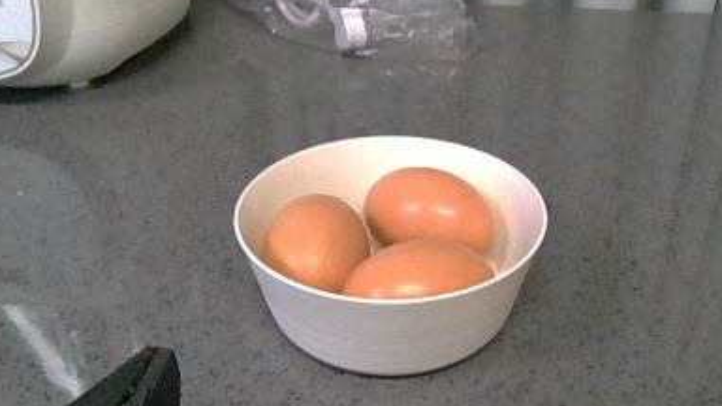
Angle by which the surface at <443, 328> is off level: 75°
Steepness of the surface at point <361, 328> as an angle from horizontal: 74°
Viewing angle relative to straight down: 59°
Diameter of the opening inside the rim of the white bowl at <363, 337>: 4.4 in
